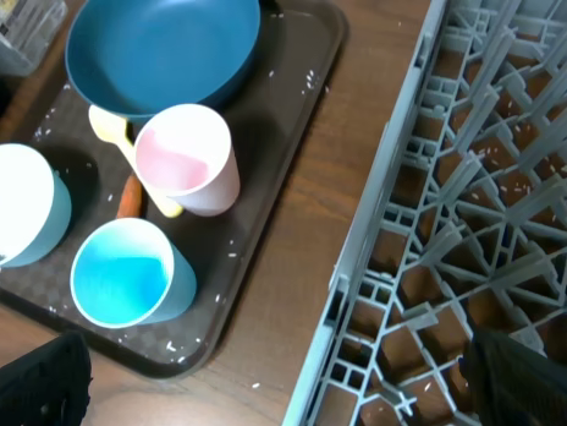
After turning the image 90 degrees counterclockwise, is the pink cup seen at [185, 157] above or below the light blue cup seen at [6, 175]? Above.
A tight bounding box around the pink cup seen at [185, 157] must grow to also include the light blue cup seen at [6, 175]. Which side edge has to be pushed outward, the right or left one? Left.
